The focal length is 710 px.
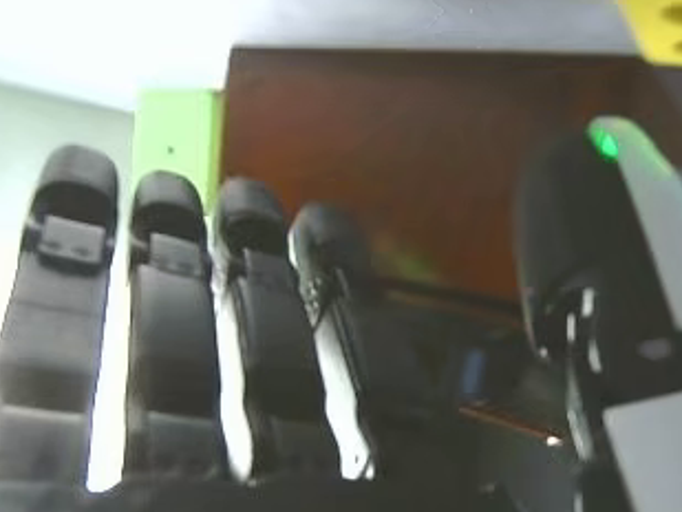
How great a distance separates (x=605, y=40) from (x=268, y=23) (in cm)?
8.8

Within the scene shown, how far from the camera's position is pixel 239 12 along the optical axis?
19.6 cm

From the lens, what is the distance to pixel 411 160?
197mm

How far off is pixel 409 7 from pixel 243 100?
73 mm

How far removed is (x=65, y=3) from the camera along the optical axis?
21.5 cm

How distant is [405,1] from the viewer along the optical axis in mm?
166

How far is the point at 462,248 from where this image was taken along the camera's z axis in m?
0.187

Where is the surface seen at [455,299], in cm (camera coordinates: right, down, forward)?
(3.0, 1.1, 18.6)

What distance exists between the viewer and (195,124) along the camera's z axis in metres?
0.331

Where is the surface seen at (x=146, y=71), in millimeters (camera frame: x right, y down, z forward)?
(-76, -71, 303)

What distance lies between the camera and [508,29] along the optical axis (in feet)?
0.564

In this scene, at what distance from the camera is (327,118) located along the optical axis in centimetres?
21.2

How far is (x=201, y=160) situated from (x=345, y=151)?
136mm

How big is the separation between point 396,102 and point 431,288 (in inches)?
2.04

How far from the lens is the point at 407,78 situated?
202 millimetres

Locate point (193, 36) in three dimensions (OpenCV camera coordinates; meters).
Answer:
(-0.044, -0.065, 0.233)
